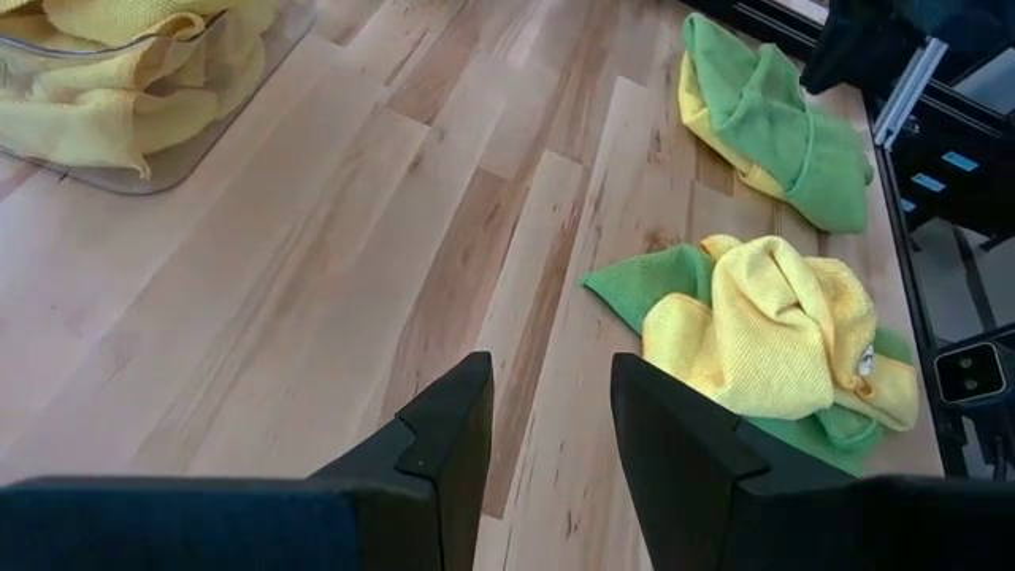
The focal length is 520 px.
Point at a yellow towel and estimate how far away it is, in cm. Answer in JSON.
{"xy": [766, 351], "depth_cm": 30.6}
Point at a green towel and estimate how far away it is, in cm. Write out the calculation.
Location: (777, 129)
Opposite edges: (683, 33), (865, 201)
Apparent size = √((865 - 683)² + (201 - 33)²) = 248 px
Real size ≈ 24.2 cm
Depth = focal length · real size / apparent size = 520 · 24.2 / 248 = 50.7 cm
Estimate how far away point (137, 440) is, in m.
0.241
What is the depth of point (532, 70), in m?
0.471
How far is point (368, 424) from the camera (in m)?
0.277
